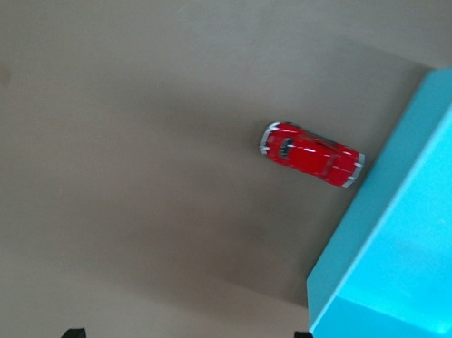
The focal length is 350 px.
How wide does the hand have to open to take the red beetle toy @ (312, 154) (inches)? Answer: Approx. 1.8 in
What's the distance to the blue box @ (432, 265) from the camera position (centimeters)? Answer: Approx. 45.4 cm
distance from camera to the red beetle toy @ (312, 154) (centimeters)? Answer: Approx. 37.9 cm
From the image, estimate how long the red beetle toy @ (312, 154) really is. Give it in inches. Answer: Approx. 4.5 in
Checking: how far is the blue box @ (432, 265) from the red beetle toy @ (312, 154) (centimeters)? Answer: Approx. 23.3 cm
